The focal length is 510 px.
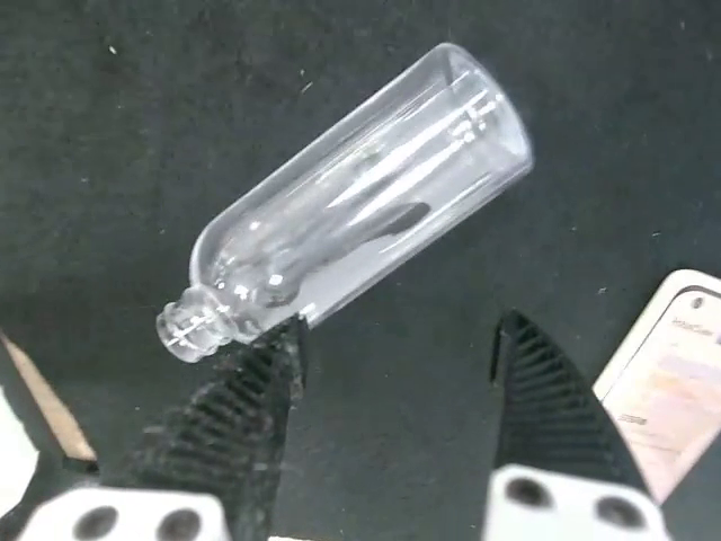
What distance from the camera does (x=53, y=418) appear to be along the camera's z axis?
0.178 m

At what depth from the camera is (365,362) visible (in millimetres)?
189

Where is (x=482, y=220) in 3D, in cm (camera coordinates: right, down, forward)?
(4.3, -1.5, 17.2)

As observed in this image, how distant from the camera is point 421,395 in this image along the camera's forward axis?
7.85 inches

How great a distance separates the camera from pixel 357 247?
134mm

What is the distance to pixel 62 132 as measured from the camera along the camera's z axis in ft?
0.461

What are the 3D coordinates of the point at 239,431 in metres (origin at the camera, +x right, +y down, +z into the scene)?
(-0.021, 0.030, 0.093)

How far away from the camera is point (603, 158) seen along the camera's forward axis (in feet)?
0.552

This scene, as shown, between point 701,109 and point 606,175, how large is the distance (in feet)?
0.116

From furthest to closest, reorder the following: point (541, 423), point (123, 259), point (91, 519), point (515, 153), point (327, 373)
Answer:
point (327, 373) > point (123, 259) > point (515, 153) > point (541, 423) > point (91, 519)

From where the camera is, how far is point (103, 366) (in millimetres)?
172

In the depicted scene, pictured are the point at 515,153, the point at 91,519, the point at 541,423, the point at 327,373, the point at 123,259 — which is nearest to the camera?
the point at 91,519

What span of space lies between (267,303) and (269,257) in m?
0.013

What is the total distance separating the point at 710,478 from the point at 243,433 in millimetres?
246

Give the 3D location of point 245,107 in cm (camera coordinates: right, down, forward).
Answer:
(-3.1, -4.4, 14.5)

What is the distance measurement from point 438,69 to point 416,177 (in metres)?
0.035

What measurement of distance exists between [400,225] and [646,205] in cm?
10.0

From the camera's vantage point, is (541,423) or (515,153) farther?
(515,153)

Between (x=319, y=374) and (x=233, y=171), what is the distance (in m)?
0.081

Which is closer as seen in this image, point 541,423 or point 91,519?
point 91,519

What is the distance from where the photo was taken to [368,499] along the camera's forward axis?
0.219 m

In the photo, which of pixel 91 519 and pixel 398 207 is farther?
pixel 398 207

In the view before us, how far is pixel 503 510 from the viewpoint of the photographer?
0.073 meters
